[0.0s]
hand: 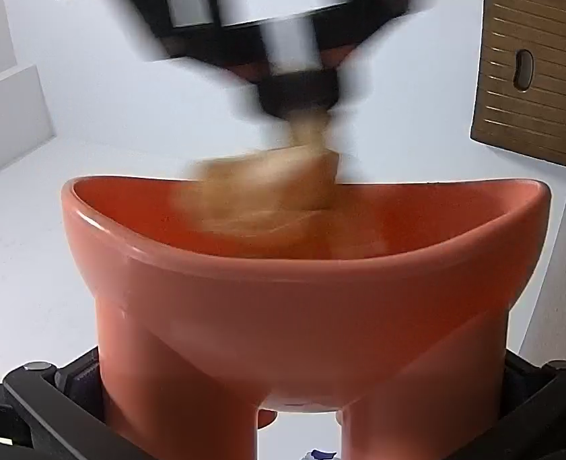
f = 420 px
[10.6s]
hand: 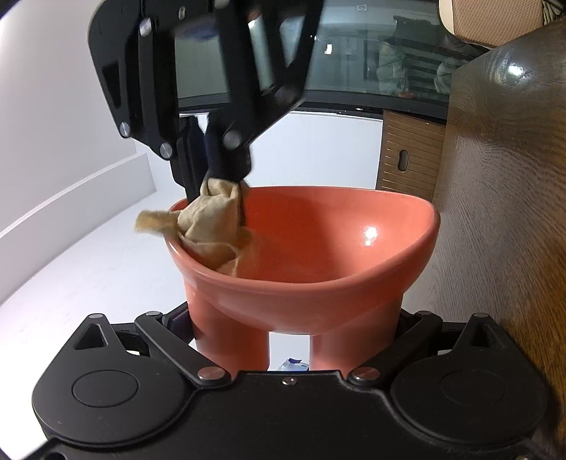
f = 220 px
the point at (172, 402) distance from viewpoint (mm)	41
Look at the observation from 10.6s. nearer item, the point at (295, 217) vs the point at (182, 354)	point at (182, 354)
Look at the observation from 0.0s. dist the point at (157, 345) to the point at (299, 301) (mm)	37
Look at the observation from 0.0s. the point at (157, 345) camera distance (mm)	95
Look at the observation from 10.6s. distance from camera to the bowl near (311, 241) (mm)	175
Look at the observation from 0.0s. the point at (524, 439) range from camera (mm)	67
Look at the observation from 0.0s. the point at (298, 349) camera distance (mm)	90
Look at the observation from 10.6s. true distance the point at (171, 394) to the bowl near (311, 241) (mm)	148
